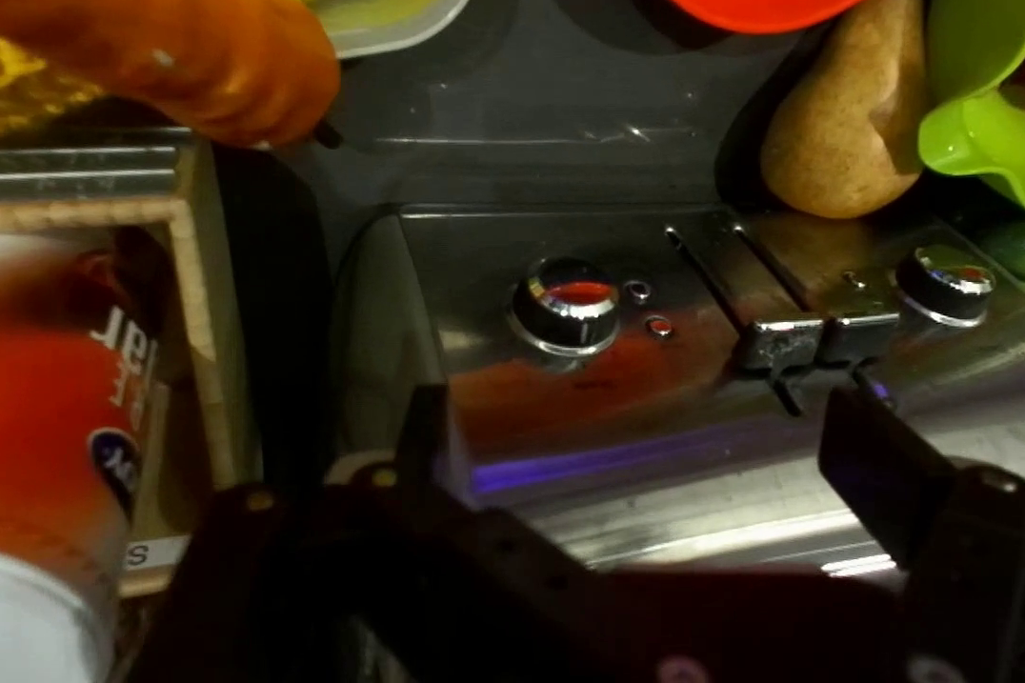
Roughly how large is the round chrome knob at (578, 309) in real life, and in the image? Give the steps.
Real size ≈ 3.6 cm
Opposite edges: (515, 289), (618, 323)
Apparent size = √((618 − 515)² + (323 − 289)²) = 108 px
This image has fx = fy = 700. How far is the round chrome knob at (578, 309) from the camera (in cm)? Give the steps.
Distance from the camera = focal length × real size ÷ apparent size = 700 × 3.6 ÷ 108 = 23.3 cm
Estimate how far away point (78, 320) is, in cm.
18.2
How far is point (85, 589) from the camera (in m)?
0.14
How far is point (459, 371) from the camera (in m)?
0.21
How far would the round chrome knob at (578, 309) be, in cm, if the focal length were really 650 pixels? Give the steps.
Distance from the camera = focal length × real size ÷ apparent size = 650 × 3.6 ÷ 108 = 21.7 cm
